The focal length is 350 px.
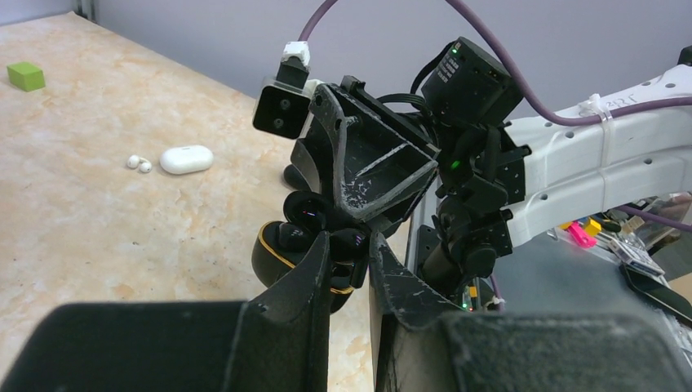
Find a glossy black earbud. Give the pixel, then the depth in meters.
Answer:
(356, 244), 0.148 meters

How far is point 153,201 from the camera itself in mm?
416

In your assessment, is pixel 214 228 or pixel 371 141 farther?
pixel 214 228

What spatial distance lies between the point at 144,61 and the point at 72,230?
0.387 metres

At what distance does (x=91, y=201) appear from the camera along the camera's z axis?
38.5cm

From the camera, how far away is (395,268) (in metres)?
0.105

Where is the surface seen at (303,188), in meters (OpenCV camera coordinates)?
(-0.070, -0.011, 0.519)

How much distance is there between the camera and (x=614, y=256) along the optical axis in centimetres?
74.4

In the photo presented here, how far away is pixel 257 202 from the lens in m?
0.480

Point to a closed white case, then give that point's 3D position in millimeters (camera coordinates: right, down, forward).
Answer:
(186,159), at (-215, -47, 456)

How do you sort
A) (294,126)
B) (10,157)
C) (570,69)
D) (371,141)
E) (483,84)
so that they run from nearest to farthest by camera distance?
1. (371,141)
2. (483,84)
3. (294,126)
4. (10,157)
5. (570,69)

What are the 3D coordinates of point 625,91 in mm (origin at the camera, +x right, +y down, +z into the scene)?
(259, -99, 330)

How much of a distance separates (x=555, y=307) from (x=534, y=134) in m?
0.359

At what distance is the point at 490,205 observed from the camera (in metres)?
0.333

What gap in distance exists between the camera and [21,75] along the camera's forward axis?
17.79 inches

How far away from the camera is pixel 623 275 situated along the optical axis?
710 millimetres

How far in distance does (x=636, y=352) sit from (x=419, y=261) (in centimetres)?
48.4

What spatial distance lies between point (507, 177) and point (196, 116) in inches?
18.59

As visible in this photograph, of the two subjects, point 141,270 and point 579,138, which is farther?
point 141,270
